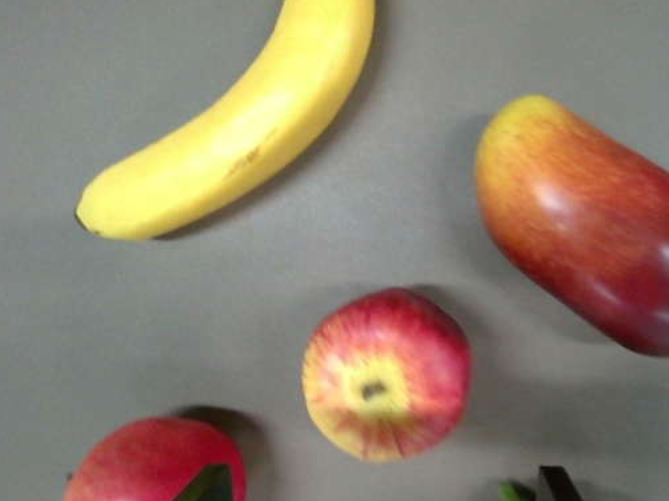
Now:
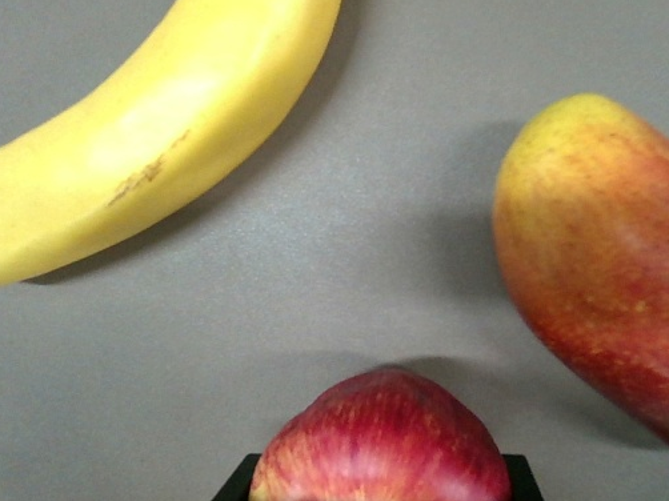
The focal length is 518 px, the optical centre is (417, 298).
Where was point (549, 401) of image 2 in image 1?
[522, 311]
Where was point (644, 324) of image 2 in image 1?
[563, 237]
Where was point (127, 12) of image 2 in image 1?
[223, 48]
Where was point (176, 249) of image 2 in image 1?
[259, 212]
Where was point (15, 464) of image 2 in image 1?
[147, 369]
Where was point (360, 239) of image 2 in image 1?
[387, 200]
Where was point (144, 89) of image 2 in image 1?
[248, 102]
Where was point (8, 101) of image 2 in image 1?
[143, 113]
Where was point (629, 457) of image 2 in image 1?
[581, 350]
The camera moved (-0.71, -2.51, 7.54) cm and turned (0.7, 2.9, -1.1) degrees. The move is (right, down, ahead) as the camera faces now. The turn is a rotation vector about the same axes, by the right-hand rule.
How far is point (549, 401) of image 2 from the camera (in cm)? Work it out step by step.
Same point in image 1: (522, 311)
Lens distortion: small
Without the rotation = (522, 311) rotated by (-0.7, -2.9, 1.1) degrees = (495, 319)
Disparity in y = 319 - 401 = -82 px
Pixels from centre = 319 - 298 = 21 px
Depth = (focal length * move down - pixels from centre * move ahead) / disparity = (518 * (-2.51) - 21 * 7.54) / (-82) = (-1300.18 - 158.34) / (-82) = -1458.52 / (-82) = 17.8 cm
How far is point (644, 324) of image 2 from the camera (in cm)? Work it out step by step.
Same point in image 1: (563, 237)
Lens distortion: small
Without the rotation = (563, 237) rotated by (-0.7, -2.9, 1.1) degrees = (536, 247)
Disparity in x = 536 - 644 = -108 px
Pixels from centre = 536 - 417 = 119 px
Depth = (focal length * move right - pixels from centre * move ahead) / disparity = (518 * (-0.71) - 119 * 7.54) / (-108) = (-367.78 - 897.26) / (-108) = -1265.04 / (-108) = 11.7 cm
